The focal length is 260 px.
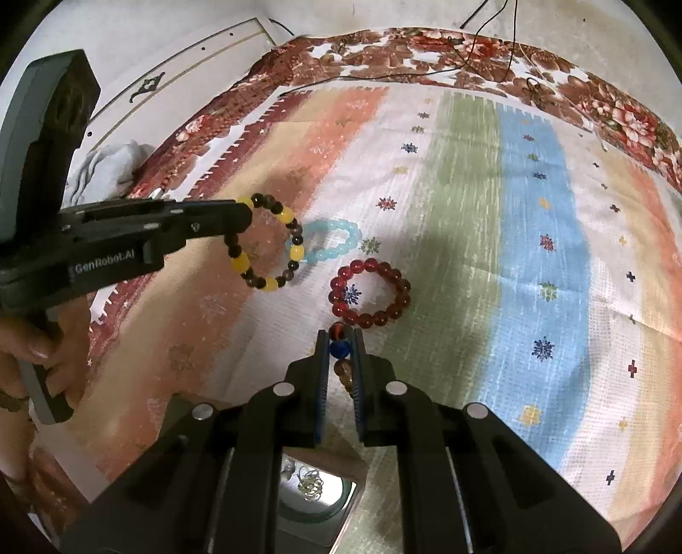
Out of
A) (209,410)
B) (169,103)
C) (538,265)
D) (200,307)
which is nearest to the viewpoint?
(209,410)

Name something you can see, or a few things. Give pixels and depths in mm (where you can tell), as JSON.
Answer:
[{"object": "striped cloth", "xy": [469, 255], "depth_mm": 235}, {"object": "small open box", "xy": [315, 489], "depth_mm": 156}, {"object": "multicoloured bead bracelet", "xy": [339, 349]}, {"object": "dark red bracelet", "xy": [369, 293]}, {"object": "white cloth", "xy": [106, 170]}, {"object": "light blue bracelet", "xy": [333, 240]}]

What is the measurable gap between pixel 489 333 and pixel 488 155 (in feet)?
0.841

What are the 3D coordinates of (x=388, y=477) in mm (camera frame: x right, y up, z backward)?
(36, -156, -156)

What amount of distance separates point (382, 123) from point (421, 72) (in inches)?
11.33

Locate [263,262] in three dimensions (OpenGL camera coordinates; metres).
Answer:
(-0.084, 0.015, -0.277)

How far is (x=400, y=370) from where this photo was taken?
19.8 cm

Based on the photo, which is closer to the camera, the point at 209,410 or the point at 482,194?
the point at 209,410

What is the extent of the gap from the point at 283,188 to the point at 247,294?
0.159 metres

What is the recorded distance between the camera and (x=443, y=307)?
0.710 feet

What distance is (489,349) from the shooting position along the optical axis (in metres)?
0.188

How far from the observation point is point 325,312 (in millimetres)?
236

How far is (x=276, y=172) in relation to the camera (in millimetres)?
358

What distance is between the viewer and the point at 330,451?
0.170 metres

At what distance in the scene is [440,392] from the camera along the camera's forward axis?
0.181 meters

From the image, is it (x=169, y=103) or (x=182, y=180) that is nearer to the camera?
(x=182, y=180)

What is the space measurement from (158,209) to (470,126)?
1.420 feet

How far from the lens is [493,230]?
0.795ft
